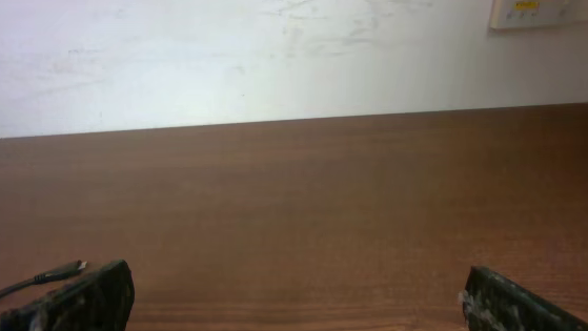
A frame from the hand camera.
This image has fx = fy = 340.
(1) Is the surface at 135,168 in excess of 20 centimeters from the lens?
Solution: yes
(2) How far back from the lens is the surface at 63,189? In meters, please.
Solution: 0.472 meters or so.
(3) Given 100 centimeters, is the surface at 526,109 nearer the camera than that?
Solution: yes
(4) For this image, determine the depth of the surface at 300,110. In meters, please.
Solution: 0.625 meters or so.
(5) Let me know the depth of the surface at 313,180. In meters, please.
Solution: Looks like 0.451 meters.
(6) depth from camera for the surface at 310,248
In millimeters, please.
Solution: About 345 millimeters from the camera.
